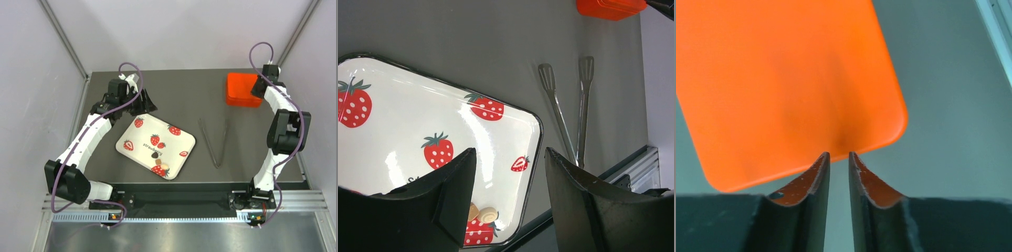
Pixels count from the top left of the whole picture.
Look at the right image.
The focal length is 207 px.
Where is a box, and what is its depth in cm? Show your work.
Pixel: (781, 79)
Opposite edges: (680, 103), (884, 42)
Size in pixels = sqrt((884 - 680)**2 + (103 - 42)**2) = 213 px
Actual size ~ 18.1 cm
Distance = focal length * actual size / size in pixels = 207 * 18.1 / 213 = 17.6 cm
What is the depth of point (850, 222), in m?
0.245
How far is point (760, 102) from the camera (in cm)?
17.0
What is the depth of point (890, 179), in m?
0.233
